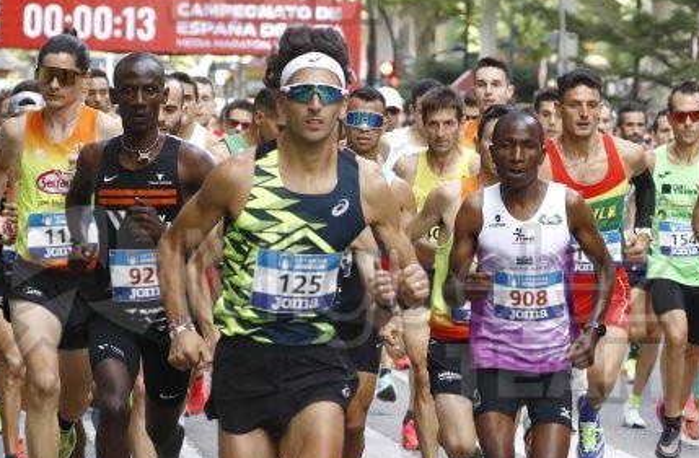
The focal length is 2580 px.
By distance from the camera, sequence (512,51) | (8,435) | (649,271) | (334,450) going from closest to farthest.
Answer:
(334,450) → (8,435) → (649,271) → (512,51)

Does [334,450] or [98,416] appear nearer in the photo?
[334,450]

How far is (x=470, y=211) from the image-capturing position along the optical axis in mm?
9304

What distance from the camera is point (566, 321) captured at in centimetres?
929

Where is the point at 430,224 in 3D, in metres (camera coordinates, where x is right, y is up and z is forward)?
(0.32, 0.02, 10.23)

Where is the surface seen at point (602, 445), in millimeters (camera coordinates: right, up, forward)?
(1226, -1052, 12507)

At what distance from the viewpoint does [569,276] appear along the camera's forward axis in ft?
30.8

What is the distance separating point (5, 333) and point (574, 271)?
3.15 m

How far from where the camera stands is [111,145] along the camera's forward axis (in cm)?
933

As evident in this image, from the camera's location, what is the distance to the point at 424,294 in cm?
751

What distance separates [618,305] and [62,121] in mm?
4491

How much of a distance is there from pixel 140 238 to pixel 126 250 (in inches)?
3.1

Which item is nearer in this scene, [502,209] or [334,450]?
[334,450]

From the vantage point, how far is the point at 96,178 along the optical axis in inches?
367

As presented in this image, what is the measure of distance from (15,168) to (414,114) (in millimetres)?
3266

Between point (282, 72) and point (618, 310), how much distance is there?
252 inches

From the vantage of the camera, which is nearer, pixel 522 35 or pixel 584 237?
pixel 584 237

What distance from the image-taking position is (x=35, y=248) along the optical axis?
9.95m

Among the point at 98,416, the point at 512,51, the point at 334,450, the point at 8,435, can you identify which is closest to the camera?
the point at 334,450

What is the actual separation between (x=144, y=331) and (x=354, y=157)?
5.88ft

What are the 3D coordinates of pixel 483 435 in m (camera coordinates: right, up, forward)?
(0.47, -0.73, 9.08)

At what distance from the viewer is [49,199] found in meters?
10.1

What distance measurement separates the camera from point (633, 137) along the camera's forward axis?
17.6 m
